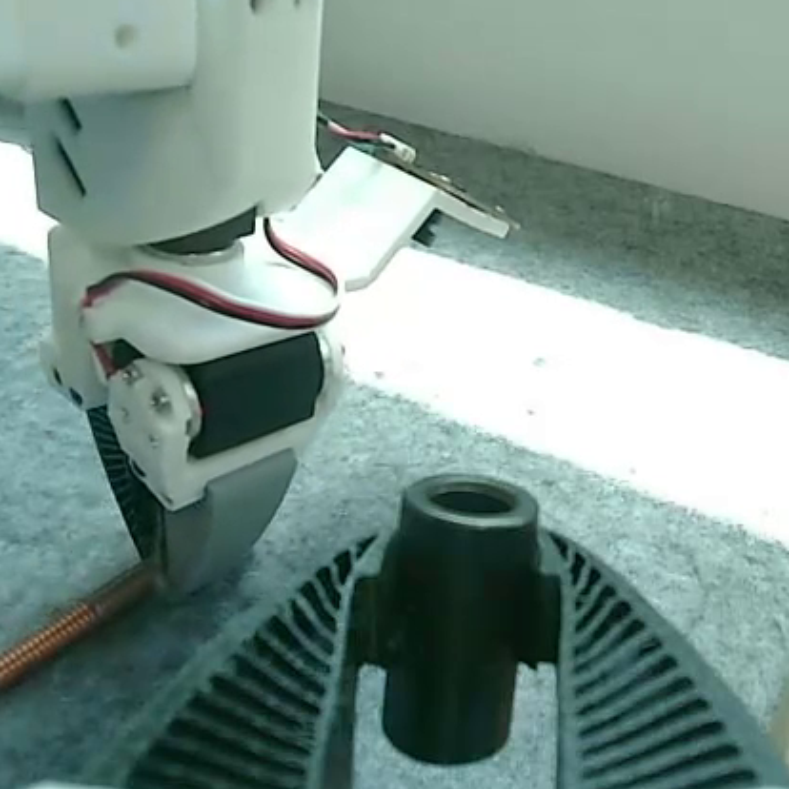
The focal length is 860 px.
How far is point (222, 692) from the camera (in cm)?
8.9
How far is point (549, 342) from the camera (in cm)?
35.3
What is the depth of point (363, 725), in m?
0.220
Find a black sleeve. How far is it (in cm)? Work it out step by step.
Location: (456, 635)
Endpoints: (449, 764), (484, 477)
Size in the image = √((484 − 449)² + (764 − 477)²) = 289 px
Real size ≈ 4.1 cm
Distance from the camera = focal length × real size ÷ size in the image = 860 × 4.1 ÷ 289 = 12.2 cm
